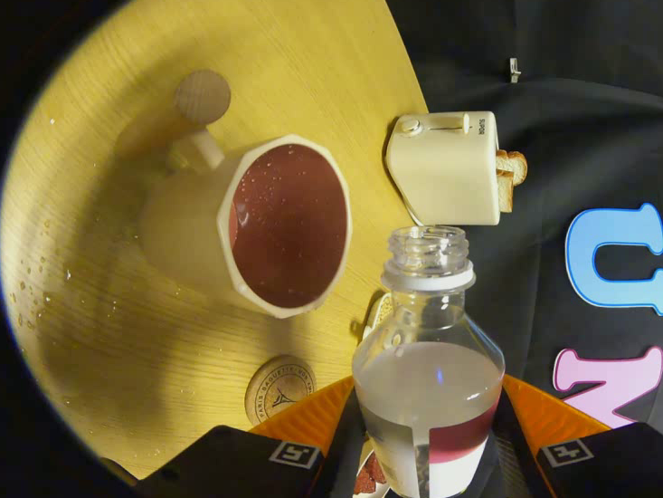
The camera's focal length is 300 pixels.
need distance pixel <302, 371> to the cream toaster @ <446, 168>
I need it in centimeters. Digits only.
32.7
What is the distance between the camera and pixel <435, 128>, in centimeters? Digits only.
36.8
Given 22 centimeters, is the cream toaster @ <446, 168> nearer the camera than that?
no
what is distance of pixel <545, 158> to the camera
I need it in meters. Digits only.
0.626
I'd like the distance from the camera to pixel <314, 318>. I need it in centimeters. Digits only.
28.0
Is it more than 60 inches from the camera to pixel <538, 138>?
no
